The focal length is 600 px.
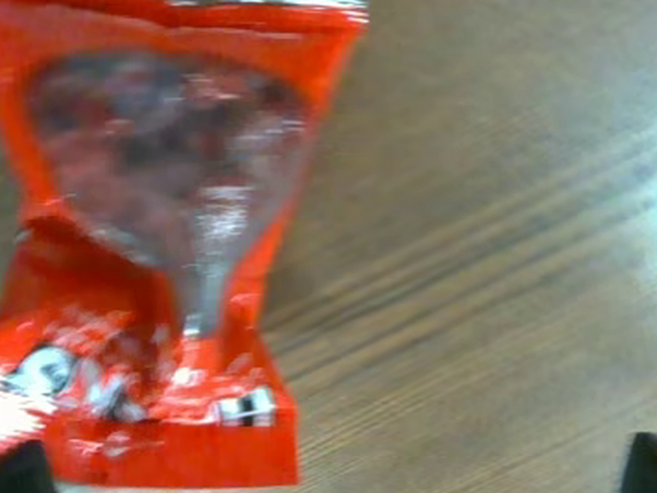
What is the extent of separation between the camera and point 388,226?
8.01 inches

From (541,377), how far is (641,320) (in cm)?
4.2

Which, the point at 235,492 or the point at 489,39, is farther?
the point at 235,492

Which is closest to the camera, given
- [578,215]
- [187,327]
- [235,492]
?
[187,327]

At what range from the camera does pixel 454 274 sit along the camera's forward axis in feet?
0.687

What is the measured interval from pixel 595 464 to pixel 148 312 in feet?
0.600

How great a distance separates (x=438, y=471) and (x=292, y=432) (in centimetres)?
6.9

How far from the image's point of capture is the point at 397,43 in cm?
18.6

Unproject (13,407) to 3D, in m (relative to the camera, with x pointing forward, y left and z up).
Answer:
(0.171, 0.089, -0.046)

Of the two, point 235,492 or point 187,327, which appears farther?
point 235,492

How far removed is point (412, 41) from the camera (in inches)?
7.32

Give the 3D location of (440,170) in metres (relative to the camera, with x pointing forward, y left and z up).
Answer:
(0.198, -0.037, 0.025)

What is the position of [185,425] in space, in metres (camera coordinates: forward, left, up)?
(0.189, 0.045, -0.056)

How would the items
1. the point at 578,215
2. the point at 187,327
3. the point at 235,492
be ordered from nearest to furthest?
1. the point at 187,327
2. the point at 578,215
3. the point at 235,492

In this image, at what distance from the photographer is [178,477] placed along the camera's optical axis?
0.604 ft

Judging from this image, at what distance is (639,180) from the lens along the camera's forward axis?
0.658ft

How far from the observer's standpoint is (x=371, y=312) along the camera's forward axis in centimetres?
21.3

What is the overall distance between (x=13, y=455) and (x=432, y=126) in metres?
0.150

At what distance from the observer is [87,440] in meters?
0.177

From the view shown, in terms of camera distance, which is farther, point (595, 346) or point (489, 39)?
point (595, 346)

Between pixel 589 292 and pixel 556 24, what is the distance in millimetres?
93

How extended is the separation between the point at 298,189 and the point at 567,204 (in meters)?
0.092

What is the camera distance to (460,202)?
0.661 ft
